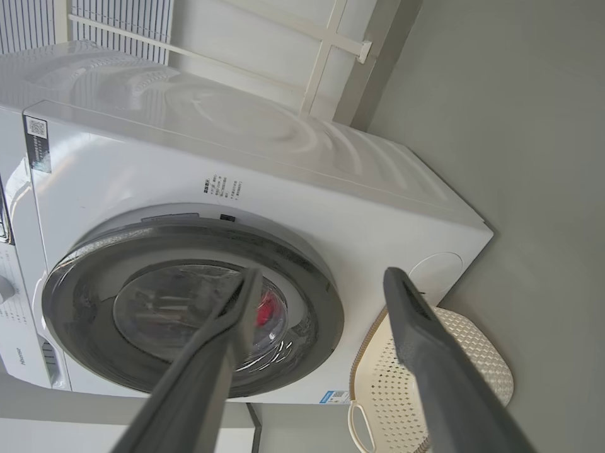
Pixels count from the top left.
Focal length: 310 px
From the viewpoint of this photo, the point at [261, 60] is 1262 millimetres away.
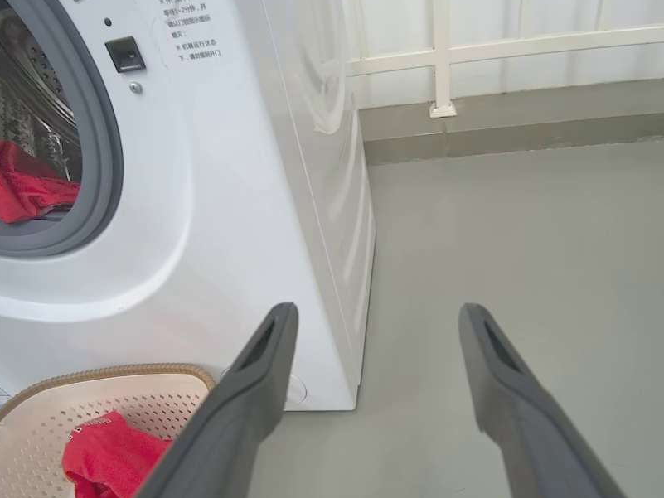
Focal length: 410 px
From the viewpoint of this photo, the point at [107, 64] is 318 millimetres away.
